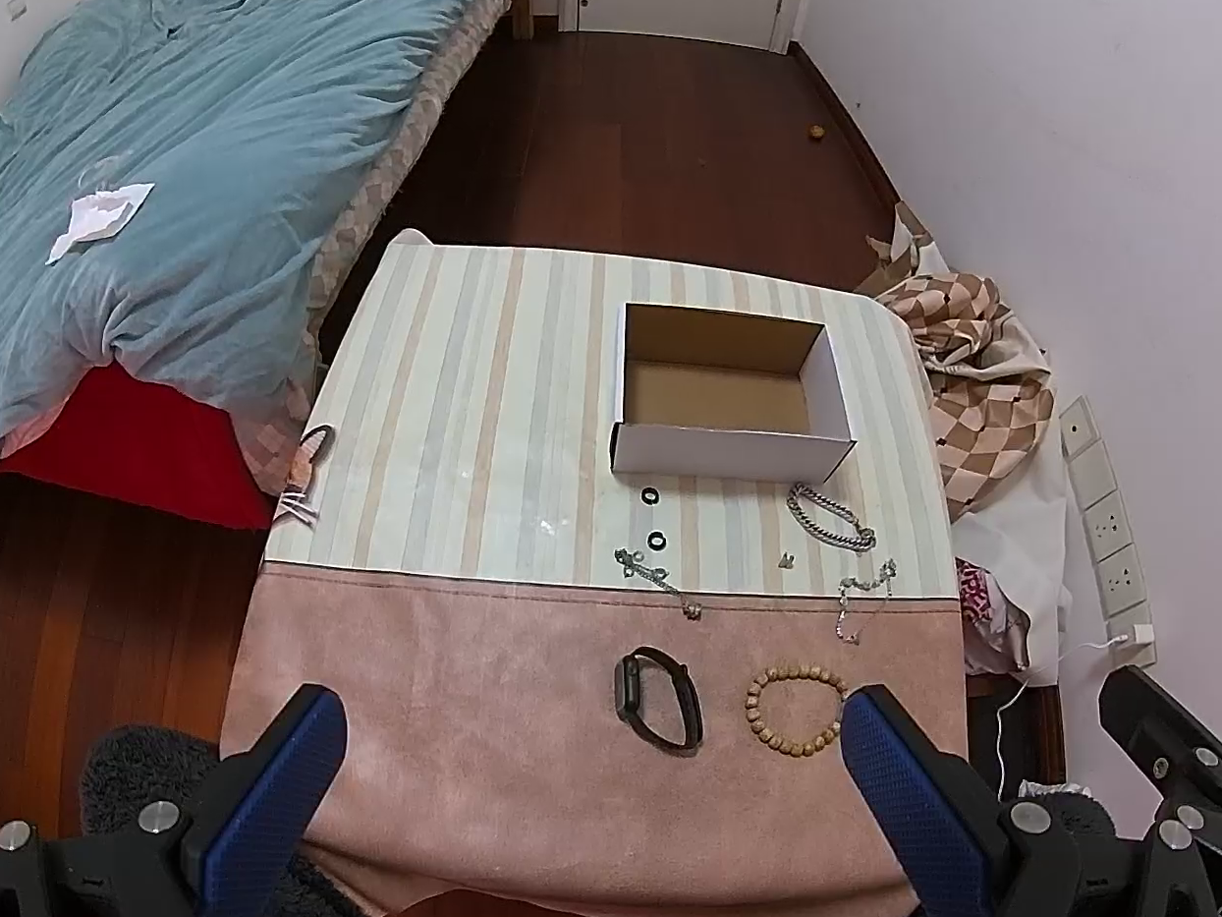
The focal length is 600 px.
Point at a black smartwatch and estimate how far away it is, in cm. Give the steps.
Location: (626, 681)
Edges: (615, 701), (697, 701)
Span in pixels = 697 − 615 = 82 px
True span ≈ 5.7 cm
Distance = focal length × true span ÷ span in pixels = 600 × 5.7 ÷ 82 = 41.7 cm
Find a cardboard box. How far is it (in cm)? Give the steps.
Location: (719, 393)
Edges: (617, 387), (844, 404)
Span in pixels = √((844 − 617)² + (404 − 387)²) = 228 px
True span ≈ 19.0 cm
Distance = focal length × true span ÷ span in pixels = 600 × 19.0 ÷ 228 = 50.0 cm
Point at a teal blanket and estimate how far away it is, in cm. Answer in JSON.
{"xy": [244, 78], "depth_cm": 57.5}
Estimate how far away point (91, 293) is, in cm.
37.3
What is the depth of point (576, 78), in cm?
163.7
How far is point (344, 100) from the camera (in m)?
0.557
